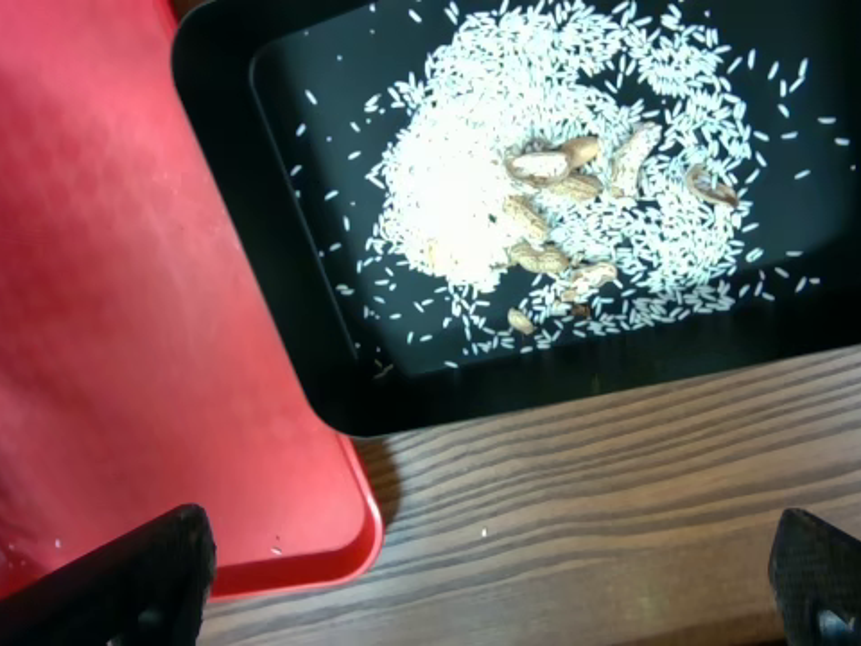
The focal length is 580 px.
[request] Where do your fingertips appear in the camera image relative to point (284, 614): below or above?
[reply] The fingertips appear above point (284, 614) in the camera image.
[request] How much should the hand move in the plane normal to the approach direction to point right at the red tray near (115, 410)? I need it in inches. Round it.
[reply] Aligning the claw with the red tray near (115, 410) in the tool frame takes 8 in left and 4 in down.
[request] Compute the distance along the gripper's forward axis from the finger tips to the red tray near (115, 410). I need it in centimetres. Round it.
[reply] It's 21 cm.
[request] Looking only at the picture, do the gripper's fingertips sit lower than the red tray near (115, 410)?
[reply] Yes.
